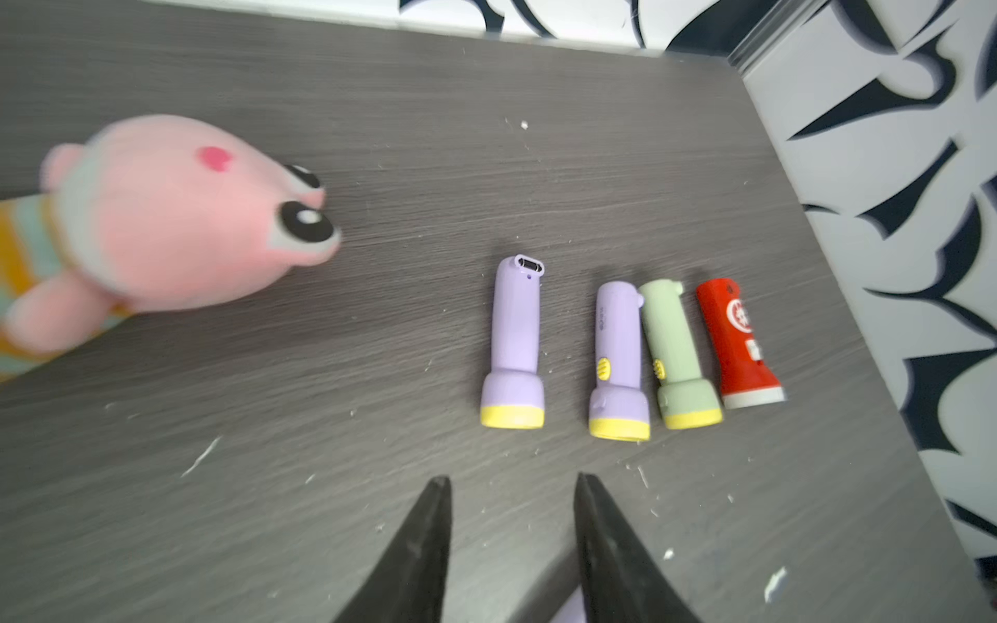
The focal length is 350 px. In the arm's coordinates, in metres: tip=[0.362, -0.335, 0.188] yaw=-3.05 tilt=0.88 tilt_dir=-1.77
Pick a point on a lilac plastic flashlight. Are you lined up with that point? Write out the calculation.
Lilac plastic flashlight: at (514, 388)
Going straight down, the gripper lands at: (431, 461)
Gap right in the image ≈ 0.046 m
Gap up in the image ≈ 0.044 m
Image right, in the arm's axes = (cos(yaw), sin(yaw)) = (cos(-3.05), sin(-3.05)) = (-0.996, -0.091)
Image up, in the arm's axes = (-sin(yaw), cos(yaw)) = (0.091, -0.996)
Move = gap right × image right + gap up × image up = 0.046 × (-0.996, -0.091) + 0.044 × (0.091, -0.996) = (-0.042, -0.048) m
Goal = tip + move = (0.362, -0.335) + (-0.042, -0.048) = (0.320, -0.383) m
Length of the move = √((-0.042)² + (-0.048)²) = 0.064 m
Lined up (within 0.02 m)? 0.064 ≥ 0.02, so no
